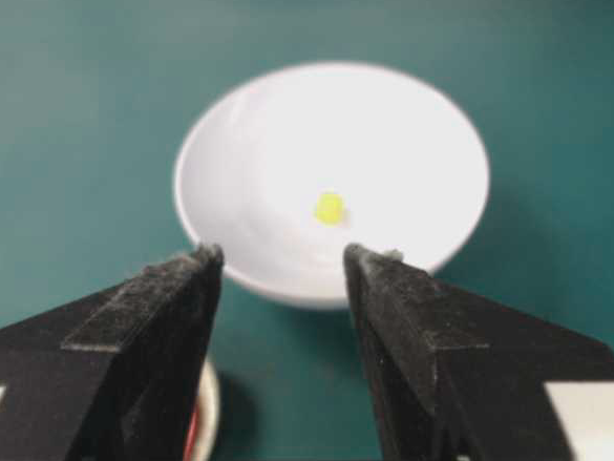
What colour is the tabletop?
The tabletop is dark green with a teal tint.

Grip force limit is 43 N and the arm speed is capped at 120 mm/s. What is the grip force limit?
43 N

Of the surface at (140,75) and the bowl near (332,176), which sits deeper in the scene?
Farther: the surface at (140,75)

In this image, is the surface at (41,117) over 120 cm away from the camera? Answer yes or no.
No.

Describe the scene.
A round white dish with a small yellow piece in it sits on a dark green surface. Two dark gripper fingers reach in from the bottom of the view. Parts of other objects show at the lower edge, including a pale-rimmed item with red inside and something white on the right.

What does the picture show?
Two dark gripper fingers are in front of a white dish holding a small yellow piece on a green surface.

